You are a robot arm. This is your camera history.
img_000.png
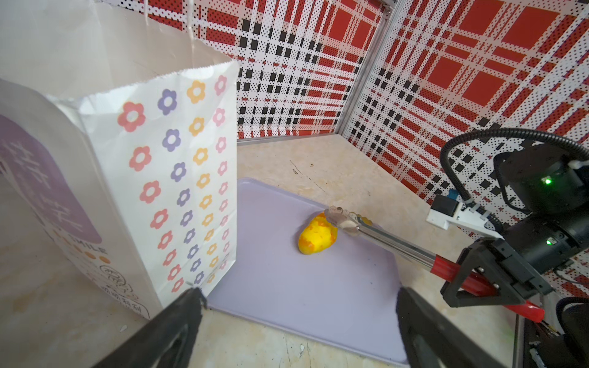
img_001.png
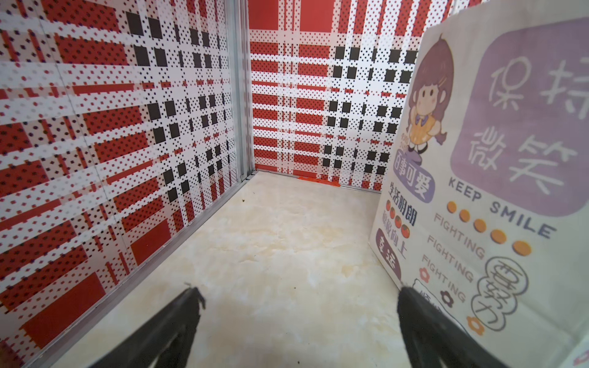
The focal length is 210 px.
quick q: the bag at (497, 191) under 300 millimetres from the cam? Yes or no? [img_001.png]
Yes
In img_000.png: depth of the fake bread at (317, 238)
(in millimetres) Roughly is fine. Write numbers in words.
Three hundred ninety millimetres
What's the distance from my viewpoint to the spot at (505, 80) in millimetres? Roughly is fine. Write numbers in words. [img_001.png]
One hundred twenty-three millimetres
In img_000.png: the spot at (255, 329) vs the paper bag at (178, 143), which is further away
The spot at (255, 329)
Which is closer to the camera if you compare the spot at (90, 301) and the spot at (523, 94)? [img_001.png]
The spot at (523, 94)
